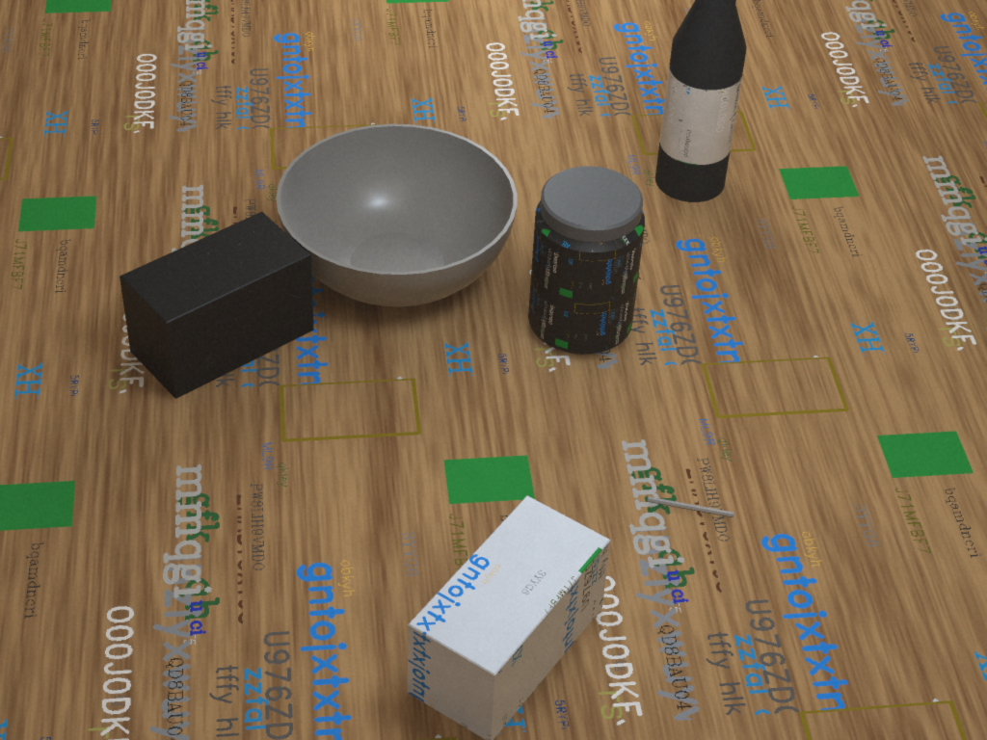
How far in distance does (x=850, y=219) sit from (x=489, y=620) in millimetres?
581

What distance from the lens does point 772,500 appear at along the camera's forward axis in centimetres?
126.9

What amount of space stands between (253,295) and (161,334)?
0.07 metres

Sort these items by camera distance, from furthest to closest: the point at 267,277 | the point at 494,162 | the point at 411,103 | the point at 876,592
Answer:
1. the point at 411,103
2. the point at 494,162
3. the point at 267,277
4. the point at 876,592

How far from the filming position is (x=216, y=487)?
125.8cm

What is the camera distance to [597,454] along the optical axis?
1295 mm

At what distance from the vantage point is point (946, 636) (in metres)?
1.19

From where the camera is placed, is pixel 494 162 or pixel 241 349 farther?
pixel 494 162

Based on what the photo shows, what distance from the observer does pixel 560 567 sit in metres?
1.12

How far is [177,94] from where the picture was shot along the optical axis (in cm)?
159.3

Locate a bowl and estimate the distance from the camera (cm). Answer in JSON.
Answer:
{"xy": [397, 212], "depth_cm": 146.9}

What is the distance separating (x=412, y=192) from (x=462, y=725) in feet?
1.68

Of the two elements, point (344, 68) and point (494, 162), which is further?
point (344, 68)

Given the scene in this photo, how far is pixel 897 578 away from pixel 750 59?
0.62 m

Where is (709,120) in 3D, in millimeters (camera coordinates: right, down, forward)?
(176, -203, 1451)

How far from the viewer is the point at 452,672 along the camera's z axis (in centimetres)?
109.0

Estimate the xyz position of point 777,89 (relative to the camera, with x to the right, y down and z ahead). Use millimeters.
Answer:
(260, -258, 1634)

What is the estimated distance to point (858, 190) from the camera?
1.53 m
